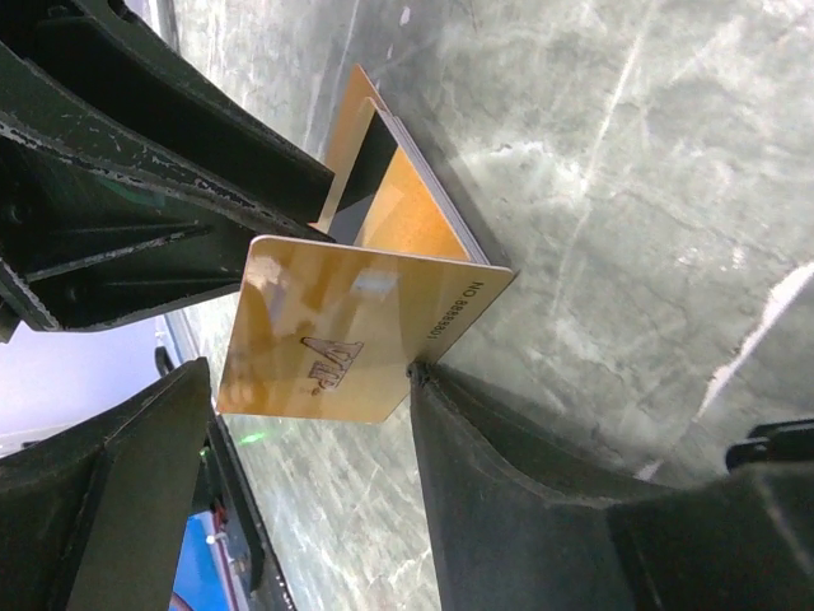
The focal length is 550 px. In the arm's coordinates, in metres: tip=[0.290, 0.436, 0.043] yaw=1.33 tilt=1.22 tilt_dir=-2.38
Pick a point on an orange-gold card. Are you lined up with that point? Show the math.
Orange-gold card: pixel (351, 311)
Going straight down, the gripper lands at: (308, 372)
Error right in the picture ≈ 0.021 m
Error up in the picture ≈ 0.024 m
Picture right, in the arm's axes = (cos(yaw), sin(yaw)) = (cos(1.33), sin(1.33)) = (0.238, 0.971)
Picture up, in the arm's axes = (-sin(yaw), cos(yaw)) = (-0.971, 0.238)
Move = error right × picture right + error up × picture up = 0.021 × (0.238, 0.971) + 0.024 × (-0.971, 0.238) = (-0.018, 0.026) m
Target = tip + move = (0.290, 0.436) + (-0.018, 0.026) = (0.272, 0.462) m
Length of the move = √((-0.018)² + 0.026²) = 0.032 m
Lined up (within 0.02 m)? 0.032 ≥ 0.02, so no
